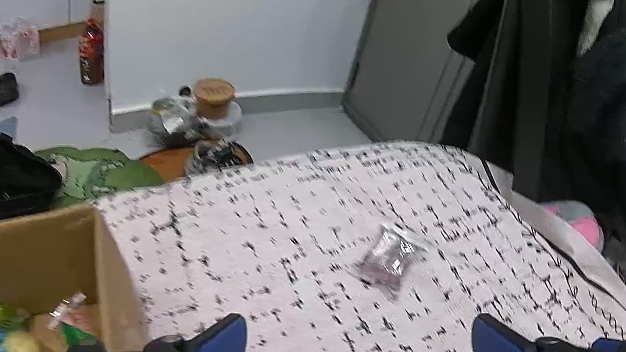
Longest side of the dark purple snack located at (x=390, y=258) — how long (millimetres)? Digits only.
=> 59
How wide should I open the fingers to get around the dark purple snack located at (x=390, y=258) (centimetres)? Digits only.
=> 3.8
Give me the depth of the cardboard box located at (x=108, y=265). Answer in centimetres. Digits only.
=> 18.2
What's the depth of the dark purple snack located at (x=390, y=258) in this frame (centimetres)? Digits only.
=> 31.2
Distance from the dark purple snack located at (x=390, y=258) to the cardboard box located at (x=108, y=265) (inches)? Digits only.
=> 8.3
